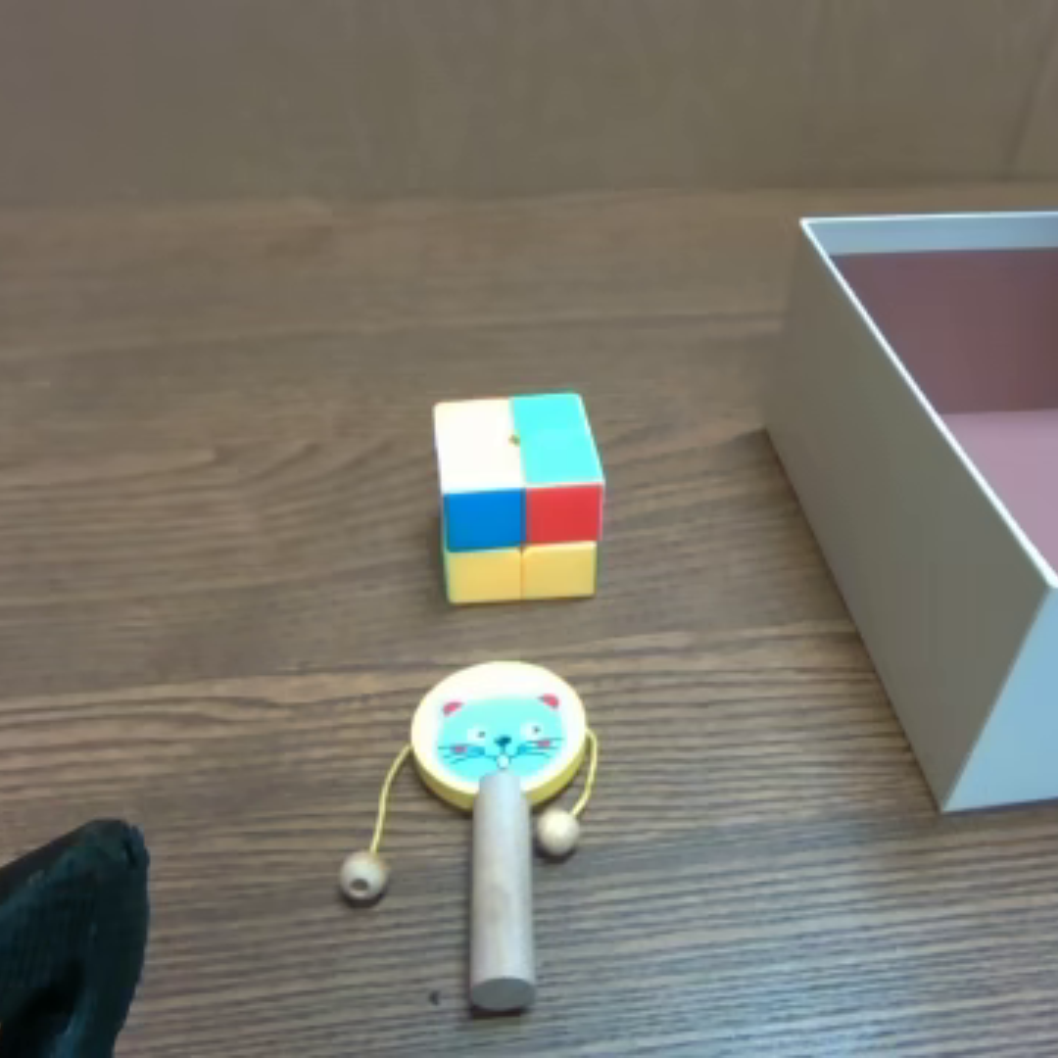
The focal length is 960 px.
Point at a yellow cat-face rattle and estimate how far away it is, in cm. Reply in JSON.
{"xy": [501, 745], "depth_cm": 26.6}
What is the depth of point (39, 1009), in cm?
8.2
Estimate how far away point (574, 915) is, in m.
0.242
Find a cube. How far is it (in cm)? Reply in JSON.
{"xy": [518, 459], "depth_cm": 29.8}
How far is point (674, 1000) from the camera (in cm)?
22.7
